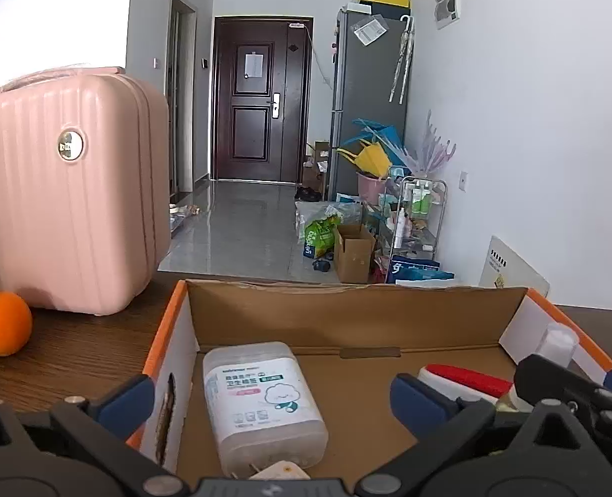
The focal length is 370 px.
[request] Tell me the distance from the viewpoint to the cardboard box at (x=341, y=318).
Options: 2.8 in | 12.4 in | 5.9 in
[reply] 12.4 in
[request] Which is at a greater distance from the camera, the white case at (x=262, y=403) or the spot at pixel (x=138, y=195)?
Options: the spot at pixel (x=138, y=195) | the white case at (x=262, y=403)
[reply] the spot at pixel (x=138, y=195)
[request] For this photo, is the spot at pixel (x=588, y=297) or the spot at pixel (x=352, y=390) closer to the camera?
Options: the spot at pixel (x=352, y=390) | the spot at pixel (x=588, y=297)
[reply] the spot at pixel (x=352, y=390)
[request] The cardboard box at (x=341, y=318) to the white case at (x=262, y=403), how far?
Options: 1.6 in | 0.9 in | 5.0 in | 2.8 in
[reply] 5.0 in
